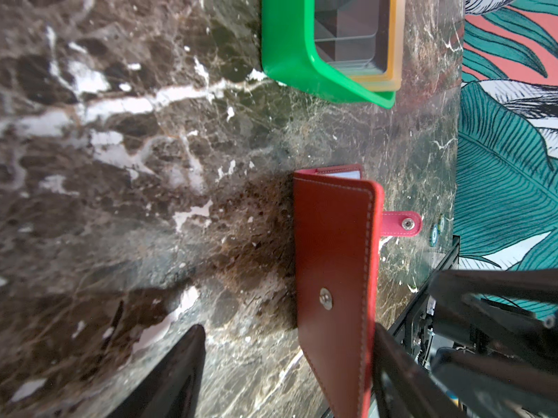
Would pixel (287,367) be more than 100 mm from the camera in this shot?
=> yes
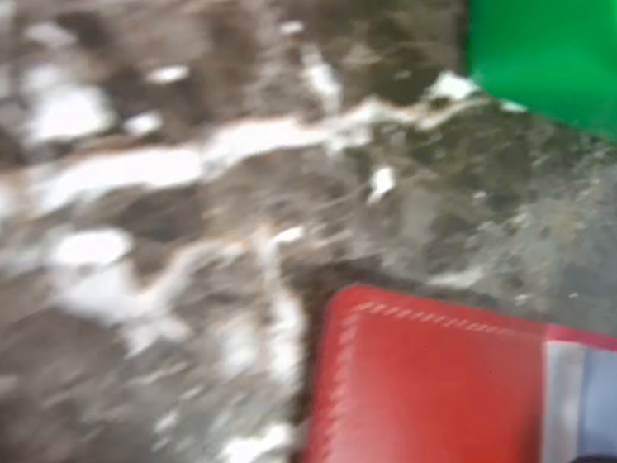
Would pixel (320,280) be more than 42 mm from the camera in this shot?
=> yes
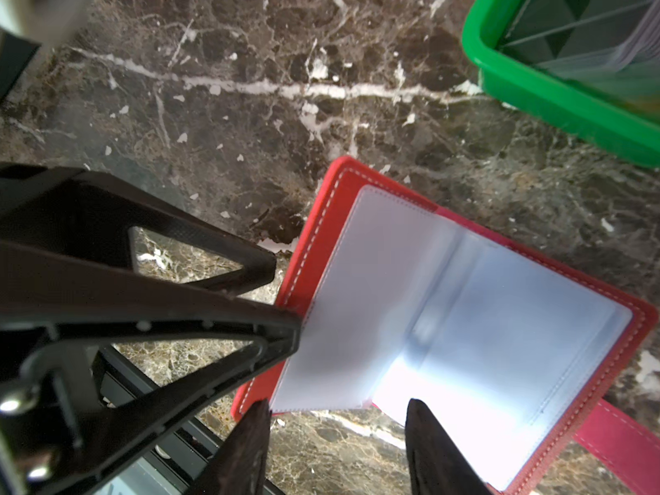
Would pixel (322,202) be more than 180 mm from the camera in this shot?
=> no
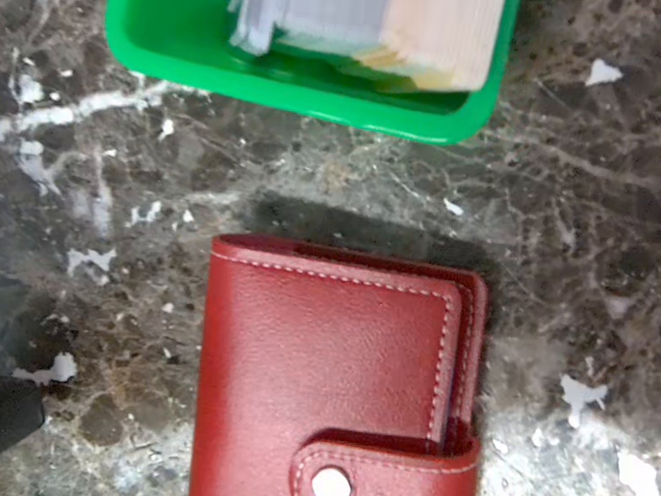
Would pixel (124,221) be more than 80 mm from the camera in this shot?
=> yes
